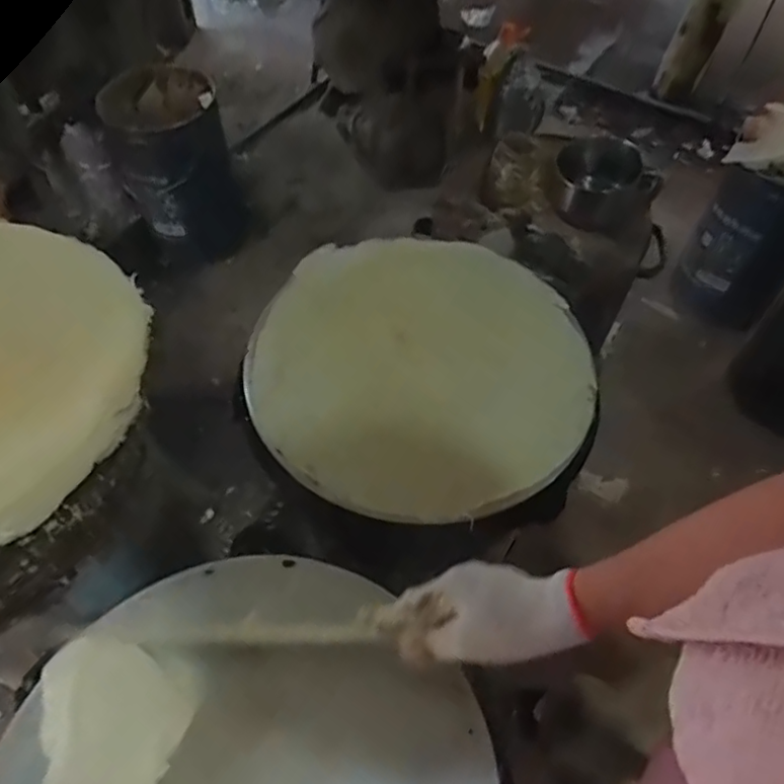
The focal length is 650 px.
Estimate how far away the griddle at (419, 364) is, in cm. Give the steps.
Edge pixels: (243, 379), (595, 379)
Actual span ≈ 39.2 cm
Span in the image = 595 - 243 = 352 px
Depth = focal length × actual span / span in the image = 650 × 39.2 / 352 = 72.4 cm
